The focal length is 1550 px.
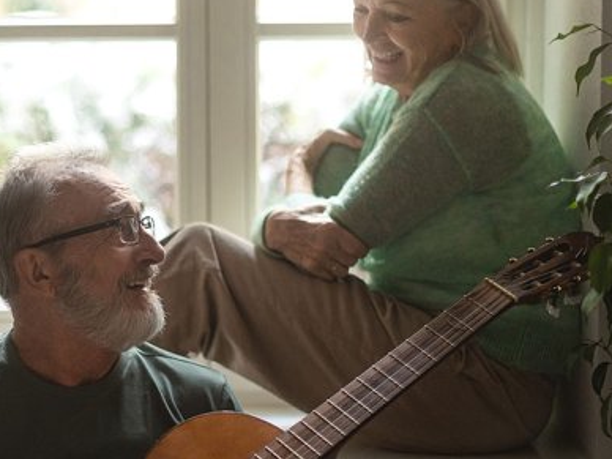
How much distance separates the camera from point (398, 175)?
251 cm

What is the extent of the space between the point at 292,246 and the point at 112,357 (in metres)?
0.58

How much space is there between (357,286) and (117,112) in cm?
64

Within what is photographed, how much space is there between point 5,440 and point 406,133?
0.87 meters

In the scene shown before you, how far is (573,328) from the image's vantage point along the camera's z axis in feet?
8.43

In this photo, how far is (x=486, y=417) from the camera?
2.56 meters

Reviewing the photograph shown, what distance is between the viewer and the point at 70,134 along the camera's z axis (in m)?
2.97

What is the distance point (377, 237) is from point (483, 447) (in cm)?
39

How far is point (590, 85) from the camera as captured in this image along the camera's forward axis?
2524 millimetres

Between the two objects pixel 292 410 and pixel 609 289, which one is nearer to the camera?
pixel 609 289

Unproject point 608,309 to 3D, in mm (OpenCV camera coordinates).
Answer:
(432, 116, 2259)

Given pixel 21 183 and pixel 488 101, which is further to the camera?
pixel 488 101

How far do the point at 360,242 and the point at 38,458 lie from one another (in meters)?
0.76

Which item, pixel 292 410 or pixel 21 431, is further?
pixel 292 410

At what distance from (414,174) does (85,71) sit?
30.2 inches

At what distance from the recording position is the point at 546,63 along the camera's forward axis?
2.86 meters

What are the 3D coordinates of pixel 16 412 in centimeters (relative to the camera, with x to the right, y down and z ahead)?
(-38, 24, 200)

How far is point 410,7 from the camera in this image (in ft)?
8.56

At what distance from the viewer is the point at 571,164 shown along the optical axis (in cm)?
265

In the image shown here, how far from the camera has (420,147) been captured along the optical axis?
250 centimetres

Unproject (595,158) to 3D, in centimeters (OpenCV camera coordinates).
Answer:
(42, -10, 229)
